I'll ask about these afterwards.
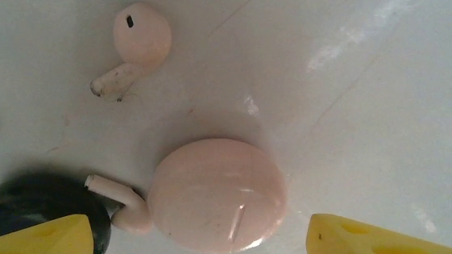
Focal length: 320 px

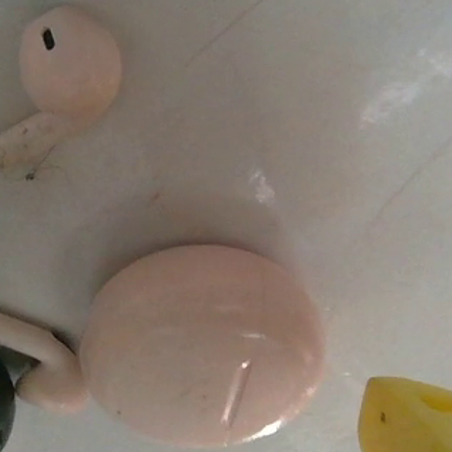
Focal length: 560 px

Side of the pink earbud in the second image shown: left.
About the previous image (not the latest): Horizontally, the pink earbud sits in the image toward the left.
